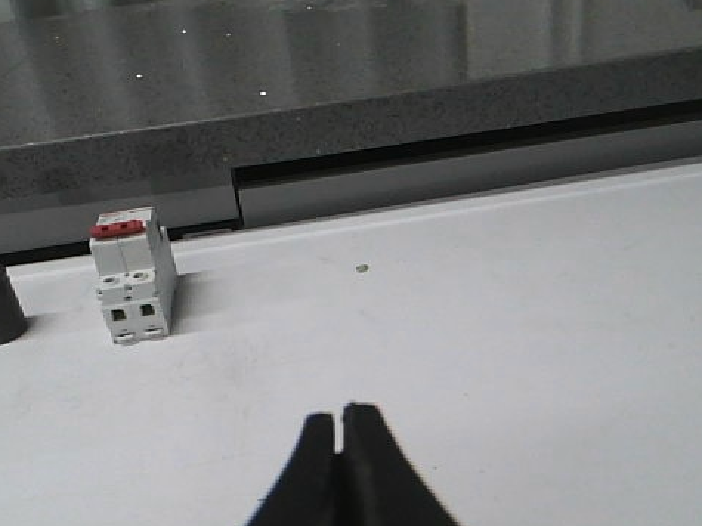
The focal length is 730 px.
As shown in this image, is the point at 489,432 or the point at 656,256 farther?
the point at 656,256

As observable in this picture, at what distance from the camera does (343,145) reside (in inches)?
21.53

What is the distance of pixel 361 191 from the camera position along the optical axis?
0.59 m

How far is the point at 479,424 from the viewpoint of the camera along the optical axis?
0.36 m

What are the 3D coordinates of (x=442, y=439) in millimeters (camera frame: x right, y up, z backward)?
(45, -86, -358)

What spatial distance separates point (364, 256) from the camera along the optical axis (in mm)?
526

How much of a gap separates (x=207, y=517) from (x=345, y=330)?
0.15 meters

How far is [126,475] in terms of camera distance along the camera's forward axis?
0.36 metres

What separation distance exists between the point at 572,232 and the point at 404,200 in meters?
0.14

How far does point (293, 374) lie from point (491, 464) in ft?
0.41

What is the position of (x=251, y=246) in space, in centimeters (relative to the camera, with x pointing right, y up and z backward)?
(-7.6, 1.3, -55.8)

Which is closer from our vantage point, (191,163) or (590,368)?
(590,368)

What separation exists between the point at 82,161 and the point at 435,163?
26.9 cm

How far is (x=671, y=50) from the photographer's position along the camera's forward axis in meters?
0.55

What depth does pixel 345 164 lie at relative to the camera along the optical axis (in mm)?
589

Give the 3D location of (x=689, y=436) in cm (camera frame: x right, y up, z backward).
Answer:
(15.7, -8.1, -34.4)

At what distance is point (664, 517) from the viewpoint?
12.03 inches

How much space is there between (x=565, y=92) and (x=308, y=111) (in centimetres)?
19.2

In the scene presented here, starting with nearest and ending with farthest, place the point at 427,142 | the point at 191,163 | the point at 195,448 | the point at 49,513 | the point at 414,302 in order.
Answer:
the point at 49,513, the point at 195,448, the point at 414,302, the point at 191,163, the point at 427,142

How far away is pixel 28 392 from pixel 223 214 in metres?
0.21

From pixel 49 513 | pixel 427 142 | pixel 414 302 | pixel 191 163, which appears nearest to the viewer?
pixel 49 513

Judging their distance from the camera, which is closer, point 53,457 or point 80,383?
point 53,457

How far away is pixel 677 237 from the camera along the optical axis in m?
0.50
